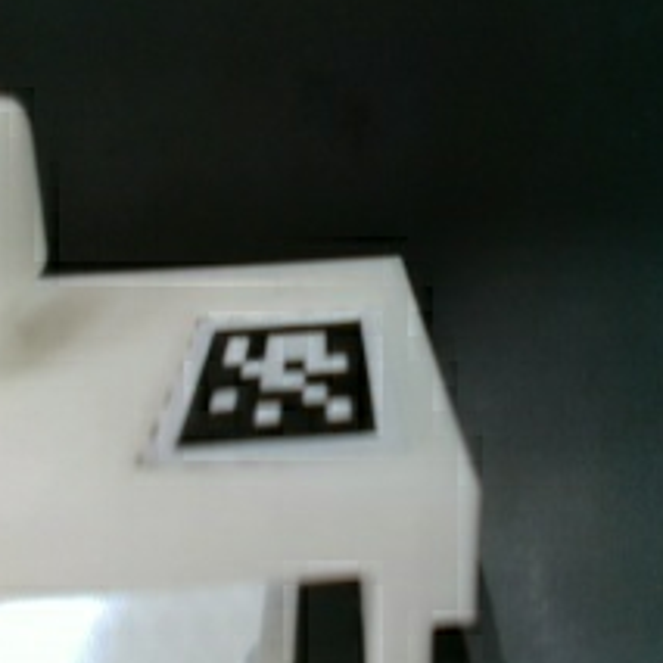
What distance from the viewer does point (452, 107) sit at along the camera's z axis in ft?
0.297

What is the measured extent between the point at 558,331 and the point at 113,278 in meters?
0.088

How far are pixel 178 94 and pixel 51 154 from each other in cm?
2.4

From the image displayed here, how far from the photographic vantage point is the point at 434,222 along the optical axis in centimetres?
9.4

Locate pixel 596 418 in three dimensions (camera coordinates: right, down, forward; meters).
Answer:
(0.055, 0.010, 0.102)

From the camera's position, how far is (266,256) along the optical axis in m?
0.095

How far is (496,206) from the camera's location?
0.094 m

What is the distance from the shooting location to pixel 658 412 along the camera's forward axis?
0.334ft

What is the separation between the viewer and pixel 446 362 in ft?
0.325

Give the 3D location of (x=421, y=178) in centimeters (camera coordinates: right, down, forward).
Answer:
(1.7, -1.6, 9.3)

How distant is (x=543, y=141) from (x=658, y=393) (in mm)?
40

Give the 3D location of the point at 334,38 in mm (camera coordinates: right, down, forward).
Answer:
(1, -30, 88)

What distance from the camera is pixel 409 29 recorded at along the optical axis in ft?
0.289

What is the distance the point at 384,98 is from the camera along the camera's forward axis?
90 mm

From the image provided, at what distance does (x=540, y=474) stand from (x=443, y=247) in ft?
0.117

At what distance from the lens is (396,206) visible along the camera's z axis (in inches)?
3.68
